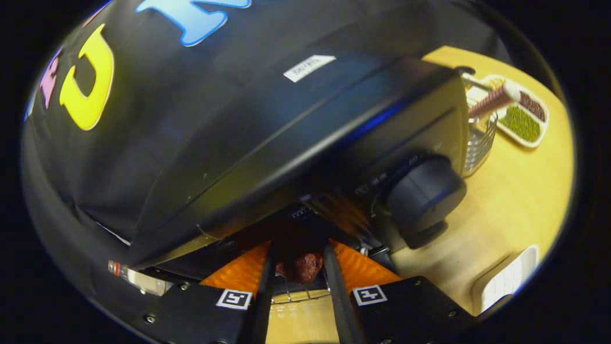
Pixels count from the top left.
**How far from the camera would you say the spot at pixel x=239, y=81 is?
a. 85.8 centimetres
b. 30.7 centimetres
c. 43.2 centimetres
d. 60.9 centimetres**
b

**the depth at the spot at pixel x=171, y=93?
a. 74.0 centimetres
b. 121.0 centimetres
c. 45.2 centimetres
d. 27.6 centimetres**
d

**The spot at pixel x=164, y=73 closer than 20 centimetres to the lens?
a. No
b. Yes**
a

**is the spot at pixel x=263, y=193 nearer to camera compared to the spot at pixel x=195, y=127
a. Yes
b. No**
a

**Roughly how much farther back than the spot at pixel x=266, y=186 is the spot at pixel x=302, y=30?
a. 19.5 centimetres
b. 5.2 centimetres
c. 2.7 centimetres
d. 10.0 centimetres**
a

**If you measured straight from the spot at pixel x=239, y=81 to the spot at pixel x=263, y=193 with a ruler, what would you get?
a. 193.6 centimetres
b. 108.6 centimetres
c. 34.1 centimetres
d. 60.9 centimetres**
c

